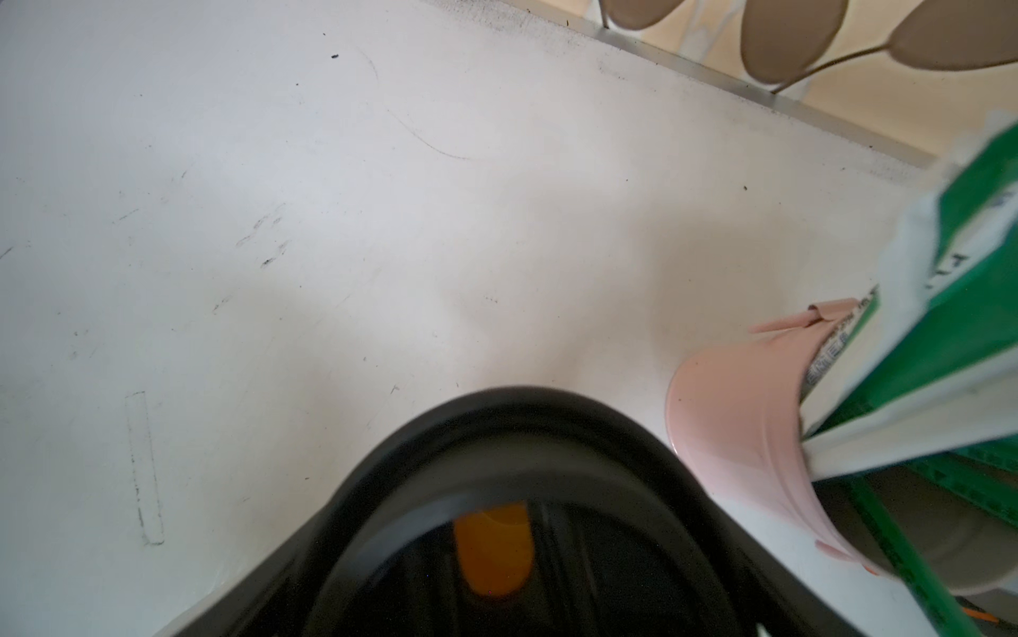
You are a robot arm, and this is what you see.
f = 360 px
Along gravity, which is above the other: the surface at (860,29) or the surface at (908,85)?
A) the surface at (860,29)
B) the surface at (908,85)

A

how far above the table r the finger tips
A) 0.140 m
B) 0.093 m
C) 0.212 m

A

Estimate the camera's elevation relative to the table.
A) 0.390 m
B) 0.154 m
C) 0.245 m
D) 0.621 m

C

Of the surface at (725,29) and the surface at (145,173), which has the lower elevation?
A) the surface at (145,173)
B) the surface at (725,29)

A

